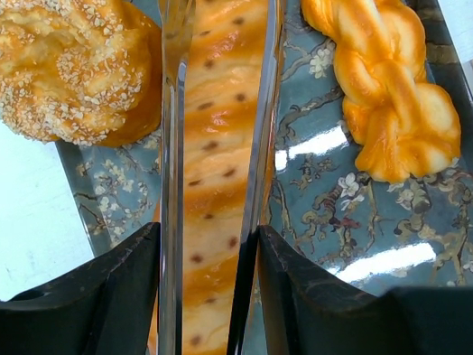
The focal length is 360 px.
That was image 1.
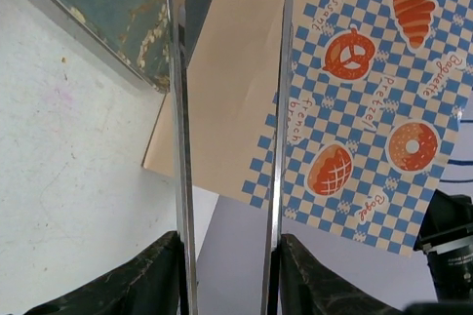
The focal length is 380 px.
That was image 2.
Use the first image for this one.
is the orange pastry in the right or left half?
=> right
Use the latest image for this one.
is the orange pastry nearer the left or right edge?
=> right
